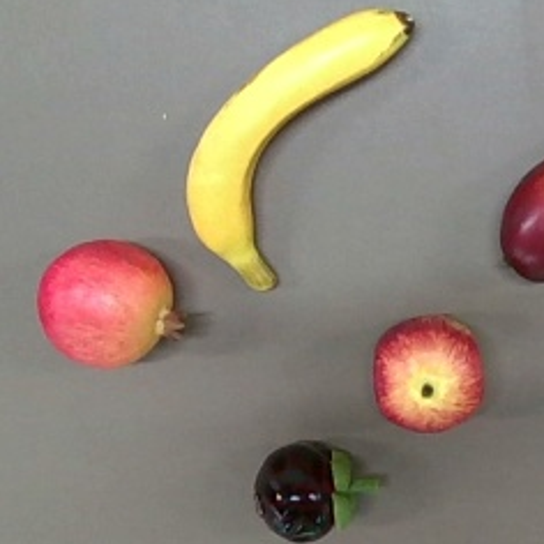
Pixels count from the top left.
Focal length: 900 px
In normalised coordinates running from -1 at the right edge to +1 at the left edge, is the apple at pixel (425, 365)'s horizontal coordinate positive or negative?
negative
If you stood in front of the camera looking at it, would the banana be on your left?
yes
